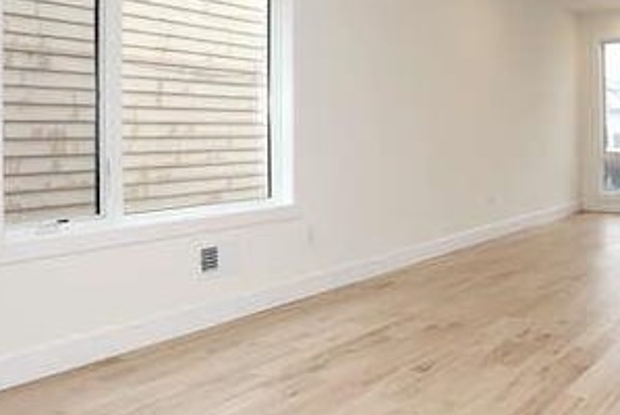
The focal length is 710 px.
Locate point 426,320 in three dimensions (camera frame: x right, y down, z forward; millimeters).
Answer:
(696, 664, 4215)

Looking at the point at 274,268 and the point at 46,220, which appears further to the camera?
the point at 274,268

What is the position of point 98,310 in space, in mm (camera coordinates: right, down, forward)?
(-1017, 491, 3776)

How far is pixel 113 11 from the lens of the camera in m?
3.87

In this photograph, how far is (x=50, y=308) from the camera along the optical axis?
358 cm

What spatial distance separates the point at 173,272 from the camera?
4112 mm

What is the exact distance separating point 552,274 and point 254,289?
7.68 ft

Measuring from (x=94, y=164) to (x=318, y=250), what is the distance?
1.70m

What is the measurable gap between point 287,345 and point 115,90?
1623mm

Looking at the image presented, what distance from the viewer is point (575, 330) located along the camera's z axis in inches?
151

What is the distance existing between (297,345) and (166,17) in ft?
6.57

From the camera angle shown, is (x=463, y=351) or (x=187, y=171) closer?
(x=463, y=351)

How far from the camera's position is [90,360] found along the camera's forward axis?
3.71m

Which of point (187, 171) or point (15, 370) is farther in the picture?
point (187, 171)

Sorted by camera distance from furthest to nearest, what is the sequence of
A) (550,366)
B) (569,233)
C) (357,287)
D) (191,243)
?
1. (569,233)
2. (357,287)
3. (191,243)
4. (550,366)

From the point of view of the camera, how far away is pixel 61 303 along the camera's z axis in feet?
11.9

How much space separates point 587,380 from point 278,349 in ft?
5.07

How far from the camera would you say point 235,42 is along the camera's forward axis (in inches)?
181

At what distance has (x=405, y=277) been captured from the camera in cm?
548

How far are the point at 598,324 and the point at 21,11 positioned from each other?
3426 millimetres

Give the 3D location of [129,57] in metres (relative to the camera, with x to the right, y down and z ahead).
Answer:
(-0.97, -0.83, 4.01)

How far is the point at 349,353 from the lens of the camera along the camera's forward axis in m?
3.66

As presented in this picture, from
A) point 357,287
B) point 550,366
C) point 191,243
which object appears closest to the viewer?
point 550,366
